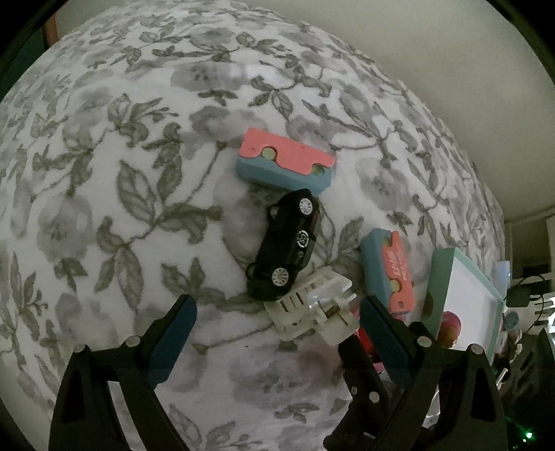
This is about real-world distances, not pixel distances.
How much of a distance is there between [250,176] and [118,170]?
103 millimetres

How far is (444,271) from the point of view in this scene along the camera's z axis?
0.17 meters

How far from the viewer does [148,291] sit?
11.7 centimetres

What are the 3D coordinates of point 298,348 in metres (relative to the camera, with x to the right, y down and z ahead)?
(0.016, 0.078, 0.137)

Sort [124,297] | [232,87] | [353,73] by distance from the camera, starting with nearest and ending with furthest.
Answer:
[124,297], [232,87], [353,73]

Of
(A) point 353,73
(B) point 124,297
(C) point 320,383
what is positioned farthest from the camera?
(A) point 353,73

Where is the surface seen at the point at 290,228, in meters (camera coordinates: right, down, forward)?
(0.008, -0.006, 0.120)

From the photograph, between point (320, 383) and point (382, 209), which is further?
point (382, 209)

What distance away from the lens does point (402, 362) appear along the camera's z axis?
0.06 metres

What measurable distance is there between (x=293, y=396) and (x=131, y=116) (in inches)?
10.42

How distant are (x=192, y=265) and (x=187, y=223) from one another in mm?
28

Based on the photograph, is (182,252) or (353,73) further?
(353,73)

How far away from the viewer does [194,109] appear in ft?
0.48

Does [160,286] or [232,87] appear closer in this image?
[160,286]

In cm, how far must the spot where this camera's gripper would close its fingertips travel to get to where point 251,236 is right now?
4.2

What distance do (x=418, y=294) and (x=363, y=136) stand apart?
0.564ft

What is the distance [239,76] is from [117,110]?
0.12 m

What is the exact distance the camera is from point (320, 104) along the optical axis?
183 mm

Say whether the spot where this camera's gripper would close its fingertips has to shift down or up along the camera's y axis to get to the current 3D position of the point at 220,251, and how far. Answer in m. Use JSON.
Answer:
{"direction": "up", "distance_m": 0.026}

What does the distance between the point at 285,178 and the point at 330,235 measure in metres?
0.06

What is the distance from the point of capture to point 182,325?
0.294ft

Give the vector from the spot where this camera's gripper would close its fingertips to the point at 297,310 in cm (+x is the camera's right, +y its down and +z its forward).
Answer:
(1.2, 0.4, -2.2)

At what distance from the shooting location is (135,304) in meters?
0.11

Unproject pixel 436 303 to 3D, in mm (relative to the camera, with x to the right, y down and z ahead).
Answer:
(157, 63, 159)

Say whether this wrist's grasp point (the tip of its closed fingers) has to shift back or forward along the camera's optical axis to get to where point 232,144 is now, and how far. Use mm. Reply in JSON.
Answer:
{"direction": "forward", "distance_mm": 20}

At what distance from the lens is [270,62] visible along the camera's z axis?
0.596 ft

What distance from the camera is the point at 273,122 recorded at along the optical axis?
16.5 cm
